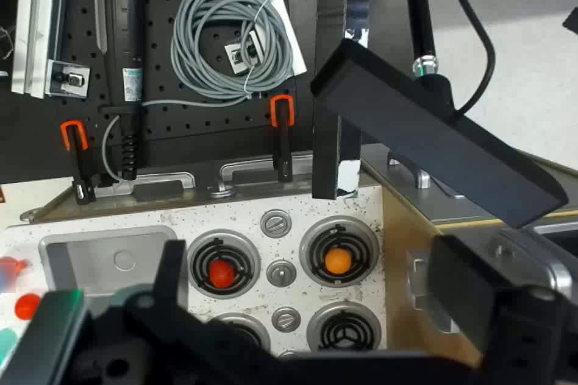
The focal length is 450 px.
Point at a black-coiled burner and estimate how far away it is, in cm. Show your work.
Pixel: (213, 251)
Edges: (194, 255), (248, 283)
Apparent span = √((248 − 194)² + (283 − 255)²) = 61 px
True span ≈ 10.6 cm
Distance = focal length × true span / apparent span = 450 × 10.6 / 61 = 78.2 cm
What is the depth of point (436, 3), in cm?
111.0
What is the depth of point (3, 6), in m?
0.53
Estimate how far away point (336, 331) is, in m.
0.81
